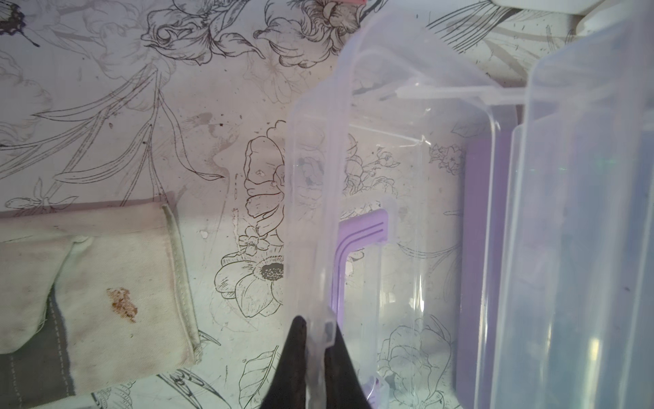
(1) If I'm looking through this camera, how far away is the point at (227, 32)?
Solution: 0.189 meters from the camera.
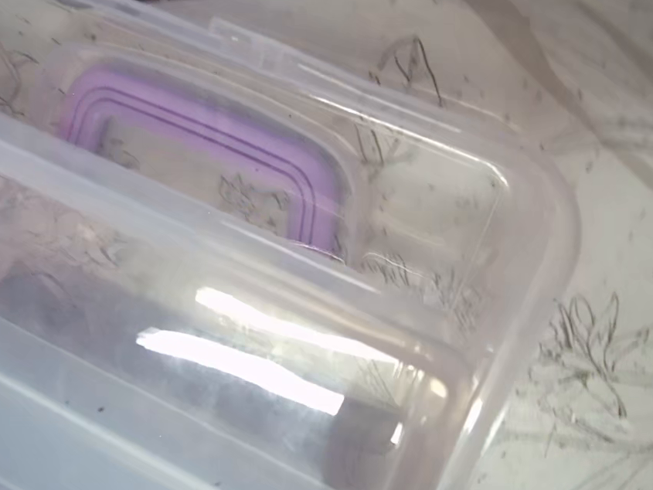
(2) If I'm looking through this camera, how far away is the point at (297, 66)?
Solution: 0.197 meters from the camera.
